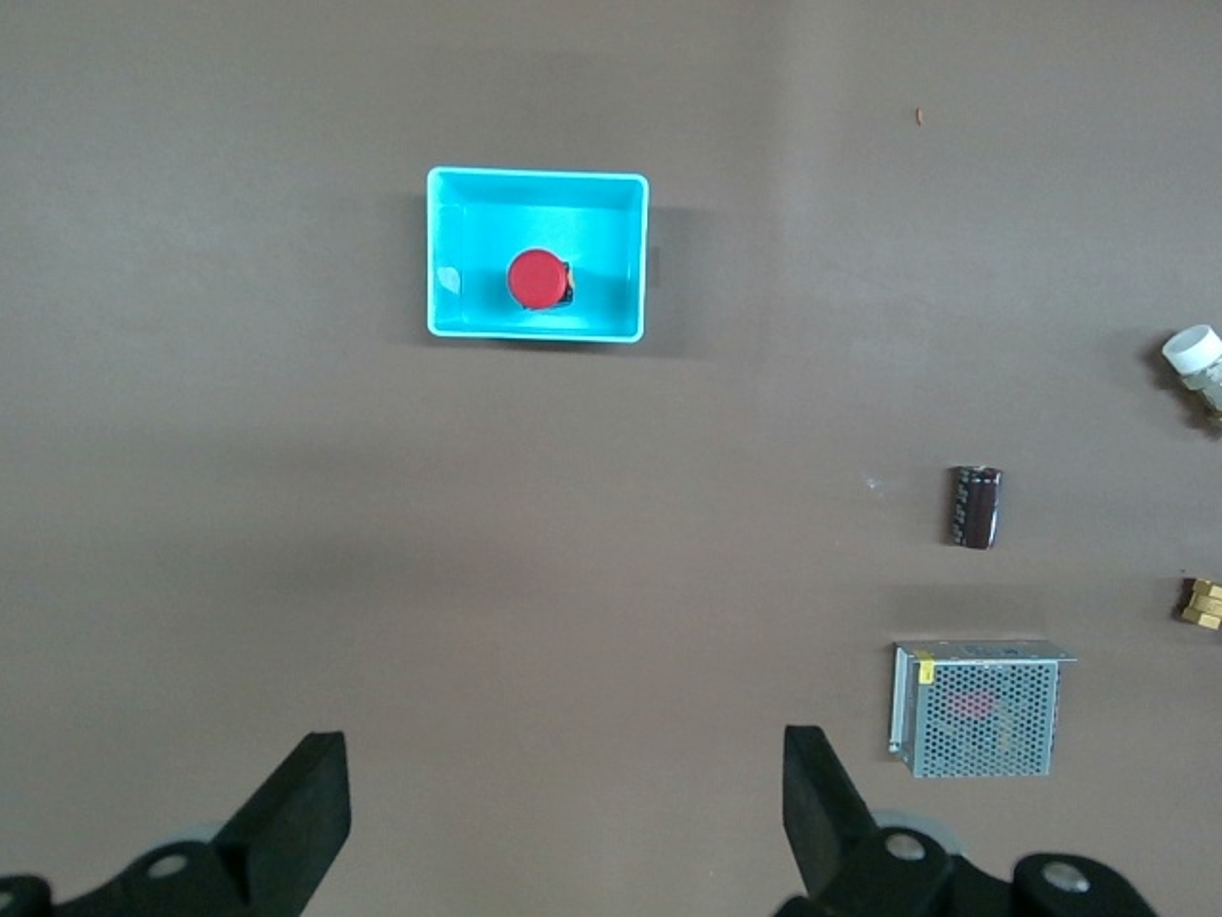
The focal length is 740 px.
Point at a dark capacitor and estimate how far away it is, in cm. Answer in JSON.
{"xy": [978, 482], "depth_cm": 56.1}
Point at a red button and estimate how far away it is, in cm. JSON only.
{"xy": [537, 272], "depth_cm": 47.7}
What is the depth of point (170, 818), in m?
0.620
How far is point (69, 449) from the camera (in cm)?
57.1
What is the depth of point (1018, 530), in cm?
58.9
